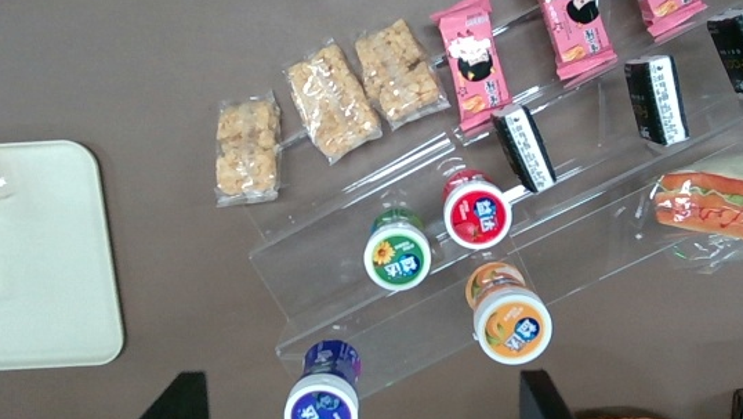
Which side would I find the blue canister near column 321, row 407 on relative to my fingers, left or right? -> Left
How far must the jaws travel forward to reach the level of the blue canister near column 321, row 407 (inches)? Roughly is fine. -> 9 inches
